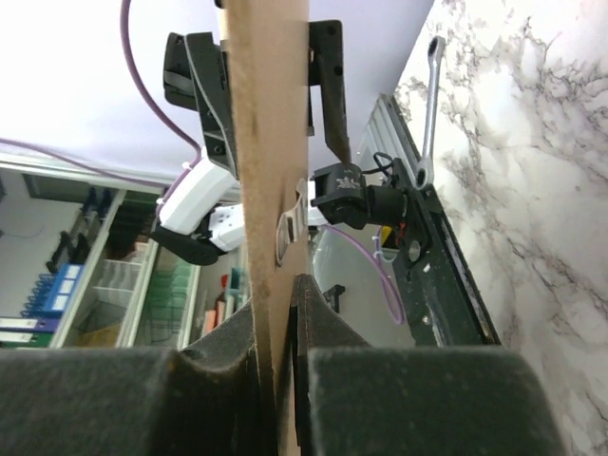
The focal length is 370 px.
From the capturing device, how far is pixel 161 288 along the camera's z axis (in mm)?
2527

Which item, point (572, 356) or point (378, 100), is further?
point (378, 100)

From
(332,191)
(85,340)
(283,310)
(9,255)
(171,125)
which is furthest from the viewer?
(9,255)

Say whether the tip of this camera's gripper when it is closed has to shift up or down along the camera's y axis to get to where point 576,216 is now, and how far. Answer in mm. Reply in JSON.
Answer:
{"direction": "up", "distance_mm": 31}

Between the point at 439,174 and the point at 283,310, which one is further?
the point at 439,174

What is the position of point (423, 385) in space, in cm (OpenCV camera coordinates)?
(1.0, 1.3, 3.2)

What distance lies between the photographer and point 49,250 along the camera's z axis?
2.632 meters

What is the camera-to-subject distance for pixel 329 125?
29.3 cm

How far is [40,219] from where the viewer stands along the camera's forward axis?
9.131ft

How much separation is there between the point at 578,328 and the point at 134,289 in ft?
8.482

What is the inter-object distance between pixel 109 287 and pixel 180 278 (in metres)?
0.439

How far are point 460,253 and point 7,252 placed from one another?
3115 mm

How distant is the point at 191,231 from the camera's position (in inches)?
22.82

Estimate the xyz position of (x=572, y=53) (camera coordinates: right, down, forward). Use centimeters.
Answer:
(23.7, -15.7, 32.8)

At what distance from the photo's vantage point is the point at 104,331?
7.731 ft

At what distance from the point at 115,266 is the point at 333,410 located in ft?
9.240

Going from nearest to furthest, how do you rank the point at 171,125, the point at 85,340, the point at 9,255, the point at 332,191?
the point at 171,125 → the point at 332,191 → the point at 85,340 → the point at 9,255

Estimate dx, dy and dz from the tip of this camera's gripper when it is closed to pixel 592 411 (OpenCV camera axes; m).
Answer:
(0.220, 0.116, 0.127)

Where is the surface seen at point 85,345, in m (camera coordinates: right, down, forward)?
(-1.364, 0.713, 2.281)

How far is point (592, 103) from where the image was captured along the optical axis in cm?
30.4

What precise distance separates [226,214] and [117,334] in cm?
215.6

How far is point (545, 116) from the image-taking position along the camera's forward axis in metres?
0.349

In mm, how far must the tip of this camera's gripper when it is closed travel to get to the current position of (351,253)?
694

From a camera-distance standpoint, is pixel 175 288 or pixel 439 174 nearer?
pixel 439 174

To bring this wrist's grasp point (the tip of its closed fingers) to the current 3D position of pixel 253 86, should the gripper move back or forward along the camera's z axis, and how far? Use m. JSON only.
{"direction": "back", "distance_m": 0.089}

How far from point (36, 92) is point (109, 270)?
2041mm

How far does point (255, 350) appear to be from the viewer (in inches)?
2.95
